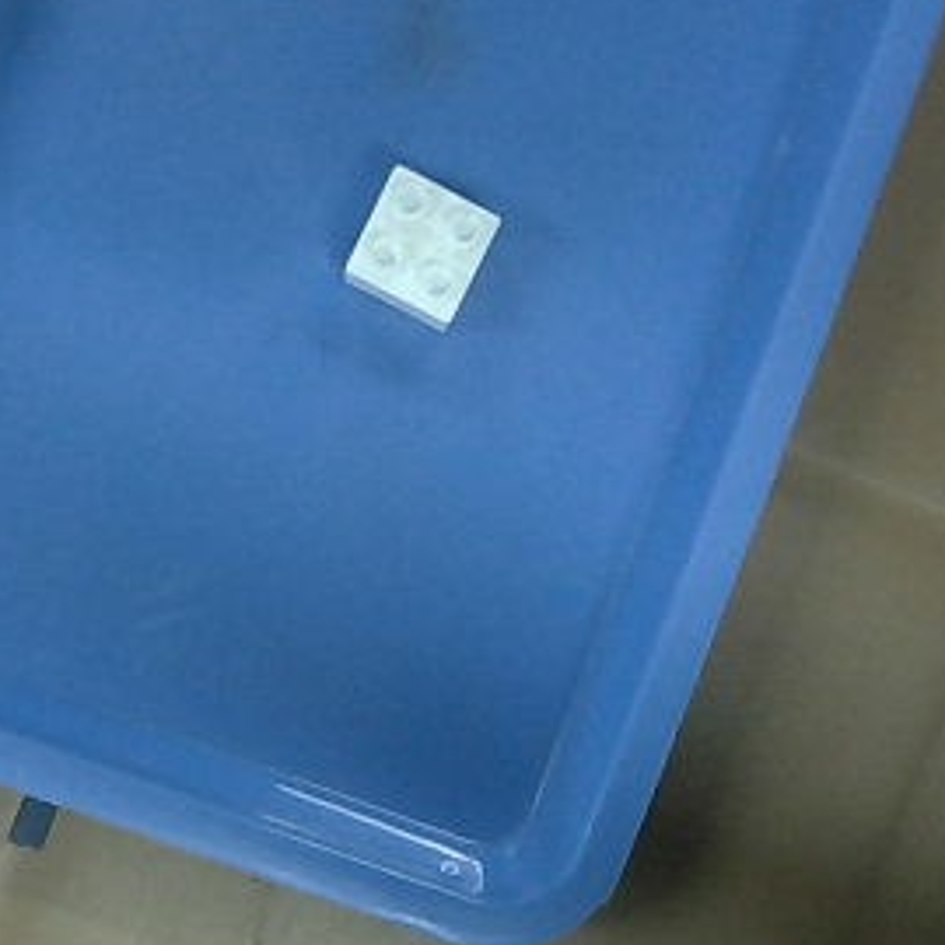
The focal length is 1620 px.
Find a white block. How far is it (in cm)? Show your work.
Location: (421, 246)
Edges: (392, 305), (450, 189)
Size in the image = sqrt((450 - 392)^2 + (305 - 189)^2) = 130 px
Real size ≈ 3.4 cm
Depth = focal length * real size / size in the image = 1620 * 3.4 / 130 = 42.4 cm
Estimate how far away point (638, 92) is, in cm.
43.5
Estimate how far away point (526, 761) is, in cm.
45.6
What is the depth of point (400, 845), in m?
0.452
